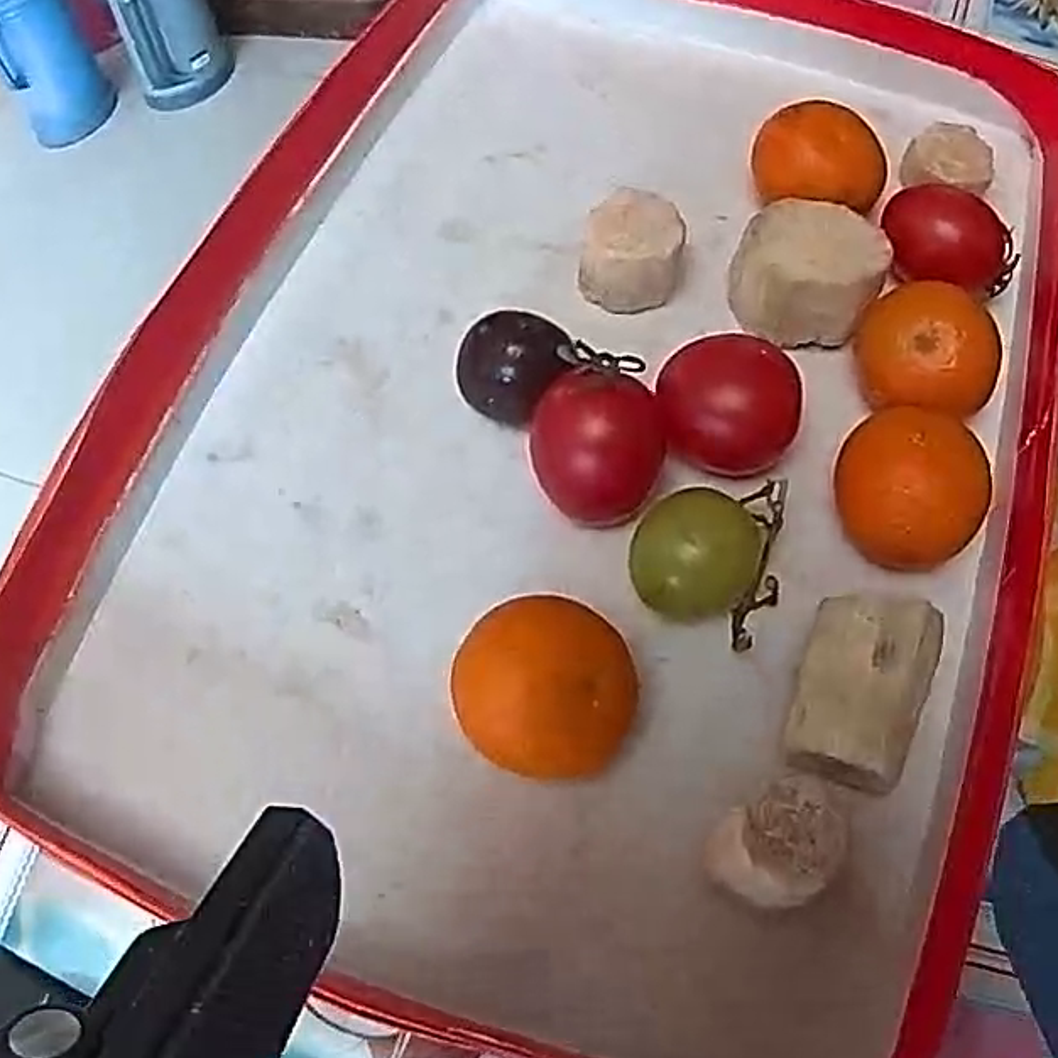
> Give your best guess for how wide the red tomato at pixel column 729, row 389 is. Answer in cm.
Best guess: 3 centimetres.
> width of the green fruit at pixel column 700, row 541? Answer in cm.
Roughly 3 centimetres.
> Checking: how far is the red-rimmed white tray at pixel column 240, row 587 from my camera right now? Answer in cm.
It's 22 centimetres away.
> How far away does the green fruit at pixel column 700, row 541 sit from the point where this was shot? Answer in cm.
Somewhere near 21 centimetres.
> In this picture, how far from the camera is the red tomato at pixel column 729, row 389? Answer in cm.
Depth: 22 centimetres.
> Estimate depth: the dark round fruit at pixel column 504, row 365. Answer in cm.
Depth: 22 centimetres.
